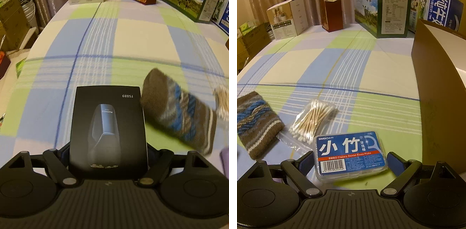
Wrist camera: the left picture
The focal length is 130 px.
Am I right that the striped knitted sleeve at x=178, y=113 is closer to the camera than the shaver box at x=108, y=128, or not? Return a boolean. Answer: false
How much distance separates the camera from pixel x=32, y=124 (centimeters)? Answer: roughly 18 cm
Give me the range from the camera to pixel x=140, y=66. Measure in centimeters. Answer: roughly 23 cm
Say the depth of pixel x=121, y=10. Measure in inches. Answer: roughly 13 in
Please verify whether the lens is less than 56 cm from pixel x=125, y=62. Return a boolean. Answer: true
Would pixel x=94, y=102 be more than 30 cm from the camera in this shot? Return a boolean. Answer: false
